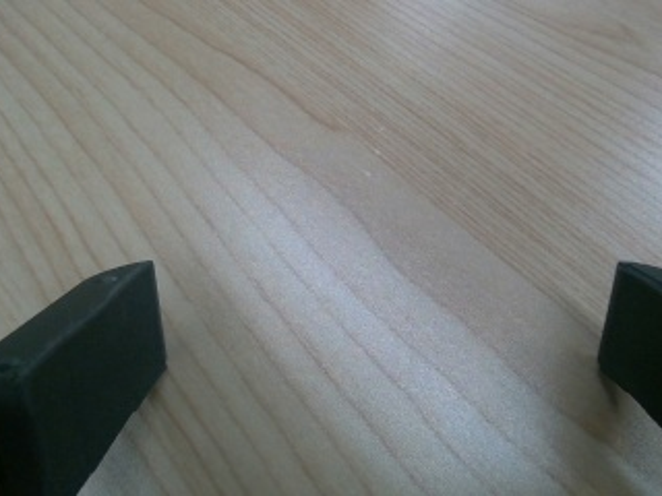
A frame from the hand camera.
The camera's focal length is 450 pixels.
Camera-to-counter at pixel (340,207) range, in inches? 4.4 inches
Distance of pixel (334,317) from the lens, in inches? 3.9 inches
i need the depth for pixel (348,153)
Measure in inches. 4.7 inches
